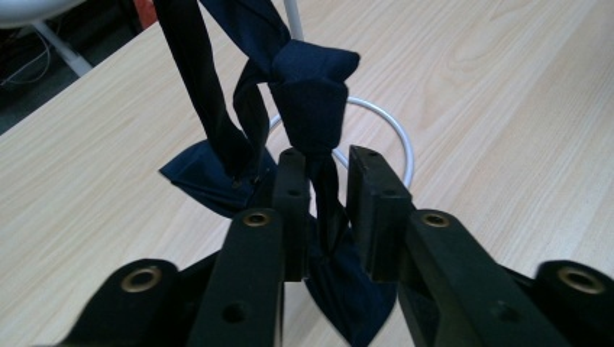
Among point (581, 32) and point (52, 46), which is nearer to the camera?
point (581, 32)

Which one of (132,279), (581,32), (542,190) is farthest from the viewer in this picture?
(581,32)

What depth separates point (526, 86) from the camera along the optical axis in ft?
0.91

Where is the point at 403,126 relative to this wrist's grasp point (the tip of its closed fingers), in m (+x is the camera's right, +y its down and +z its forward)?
(0.075, -0.044, 0.165)

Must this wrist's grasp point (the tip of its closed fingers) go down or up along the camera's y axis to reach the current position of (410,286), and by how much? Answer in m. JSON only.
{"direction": "down", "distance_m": 0.026}

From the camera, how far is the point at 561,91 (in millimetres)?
270

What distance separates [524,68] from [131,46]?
43.5 centimetres

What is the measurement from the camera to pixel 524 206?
23.0cm

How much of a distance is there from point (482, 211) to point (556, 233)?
0.05 m

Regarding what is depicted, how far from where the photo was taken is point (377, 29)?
0.34m

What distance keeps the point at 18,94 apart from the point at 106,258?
161.4cm

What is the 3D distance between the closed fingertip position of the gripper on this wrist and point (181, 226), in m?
0.19

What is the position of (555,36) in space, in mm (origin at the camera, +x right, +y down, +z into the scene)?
(238, -132, 299)

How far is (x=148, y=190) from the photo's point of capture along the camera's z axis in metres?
0.28

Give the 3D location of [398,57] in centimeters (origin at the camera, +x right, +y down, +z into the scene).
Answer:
(9.2, -11.7, 31.5)

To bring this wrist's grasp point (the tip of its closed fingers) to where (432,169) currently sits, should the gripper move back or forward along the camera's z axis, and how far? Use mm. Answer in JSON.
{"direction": "forward", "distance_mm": 142}

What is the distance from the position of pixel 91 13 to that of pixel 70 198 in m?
1.73

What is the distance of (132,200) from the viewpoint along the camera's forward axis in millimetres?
280

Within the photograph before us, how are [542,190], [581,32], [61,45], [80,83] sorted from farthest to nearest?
[61,45] → [80,83] → [581,32] → [542,190]

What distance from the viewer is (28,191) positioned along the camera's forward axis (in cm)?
30.2

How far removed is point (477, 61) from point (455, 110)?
0.212 feet

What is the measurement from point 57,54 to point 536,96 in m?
1.84

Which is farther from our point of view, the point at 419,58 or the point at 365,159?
the point at 419,58

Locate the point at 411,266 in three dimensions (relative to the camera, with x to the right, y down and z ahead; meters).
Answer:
(0.026, 0.023, 0.078)

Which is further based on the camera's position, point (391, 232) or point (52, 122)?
point (52, 122)

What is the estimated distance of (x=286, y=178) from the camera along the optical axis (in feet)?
0.30

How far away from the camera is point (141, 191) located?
283 millimetres
